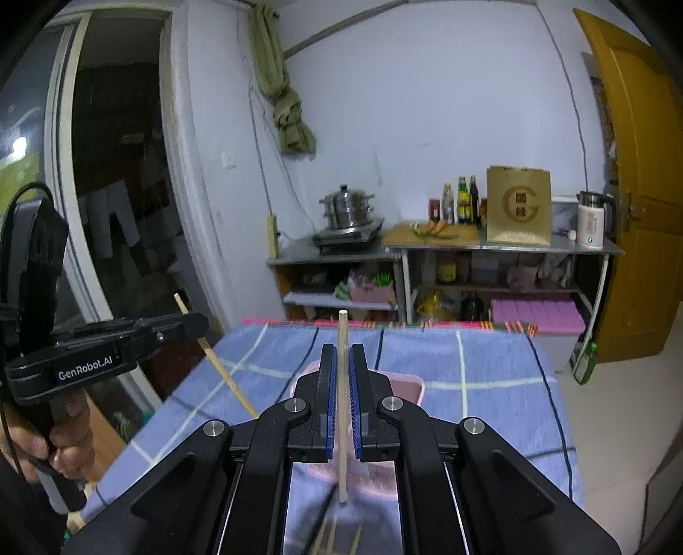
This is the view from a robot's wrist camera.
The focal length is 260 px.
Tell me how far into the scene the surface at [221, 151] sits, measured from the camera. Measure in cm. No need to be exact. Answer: 108 cm, roughly.
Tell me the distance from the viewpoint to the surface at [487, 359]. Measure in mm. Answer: About 435 mm.
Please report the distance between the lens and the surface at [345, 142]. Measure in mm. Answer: 1444 mm or so.
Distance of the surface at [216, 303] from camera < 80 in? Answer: Yes
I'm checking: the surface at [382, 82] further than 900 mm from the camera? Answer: Yes
